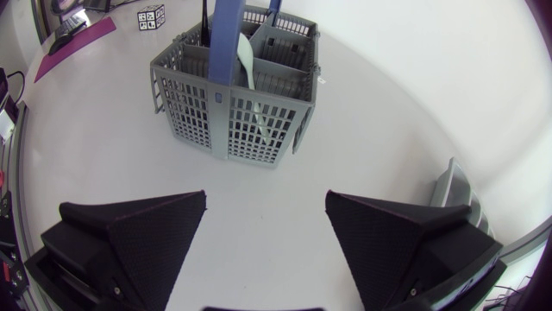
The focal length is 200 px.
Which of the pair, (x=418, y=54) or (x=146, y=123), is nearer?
(x=146, y=123)

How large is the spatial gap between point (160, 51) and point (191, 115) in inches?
11.12

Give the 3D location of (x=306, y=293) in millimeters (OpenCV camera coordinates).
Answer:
(41, 159, 165)

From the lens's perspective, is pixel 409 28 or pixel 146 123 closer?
pixel 146 123

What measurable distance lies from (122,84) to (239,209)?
311mm

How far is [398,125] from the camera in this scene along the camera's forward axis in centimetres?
35.7

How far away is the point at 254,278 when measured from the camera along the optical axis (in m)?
0.168

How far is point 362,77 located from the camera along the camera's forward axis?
0.435 metres

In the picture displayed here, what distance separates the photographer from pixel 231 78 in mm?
144

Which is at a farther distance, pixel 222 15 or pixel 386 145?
pixel 386 145

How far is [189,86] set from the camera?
16.9 centimetres

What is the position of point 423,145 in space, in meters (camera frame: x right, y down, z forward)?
(0.357, 0.000, 0.346)

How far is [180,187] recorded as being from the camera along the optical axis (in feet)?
0.681

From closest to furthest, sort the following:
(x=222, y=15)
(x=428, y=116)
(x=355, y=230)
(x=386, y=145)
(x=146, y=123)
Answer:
1. (x=355, y=230)
2. (x=222, y=15)
3. (x=146, y=123)
4. (x=386, y=145)
5. (x=428, y=116)

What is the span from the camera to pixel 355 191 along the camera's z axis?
9.78 inches

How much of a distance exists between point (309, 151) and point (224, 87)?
0.530ft

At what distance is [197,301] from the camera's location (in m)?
0.142

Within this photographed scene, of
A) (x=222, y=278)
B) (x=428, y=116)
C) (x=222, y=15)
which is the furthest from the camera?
(x=428, y=116)

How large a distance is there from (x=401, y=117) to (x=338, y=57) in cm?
22.7

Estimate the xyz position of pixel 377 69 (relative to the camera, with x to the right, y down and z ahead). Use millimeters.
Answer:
(328, -228, 493)

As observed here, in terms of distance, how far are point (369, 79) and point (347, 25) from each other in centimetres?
21.5

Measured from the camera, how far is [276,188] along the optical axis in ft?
0.756

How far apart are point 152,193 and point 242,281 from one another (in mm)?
140
